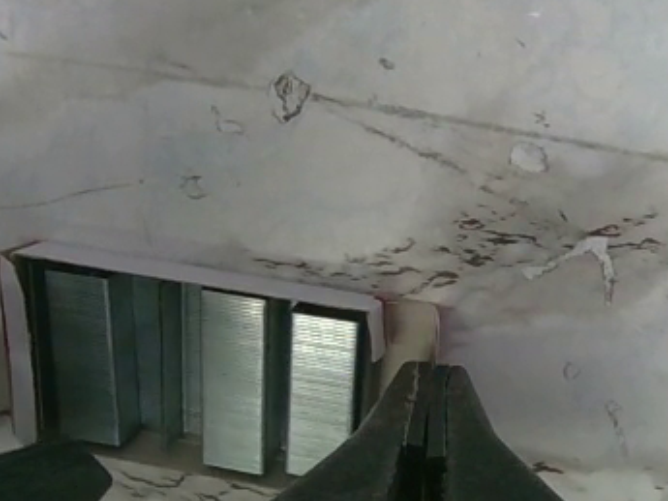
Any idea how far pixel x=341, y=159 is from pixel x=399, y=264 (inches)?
Around 0.8 inches.
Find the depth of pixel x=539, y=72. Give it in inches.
Depth: 5.2 inches.
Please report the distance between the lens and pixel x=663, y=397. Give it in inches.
Depth: 5.6 inches.
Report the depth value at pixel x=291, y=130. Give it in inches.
Approximately 5.8 inches.
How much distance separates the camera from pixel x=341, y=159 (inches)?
It's about 5.7 inches away.
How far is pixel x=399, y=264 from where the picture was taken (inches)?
Its depth is about 5.9 inches.
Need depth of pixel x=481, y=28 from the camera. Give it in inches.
5.2 inches from the camera.
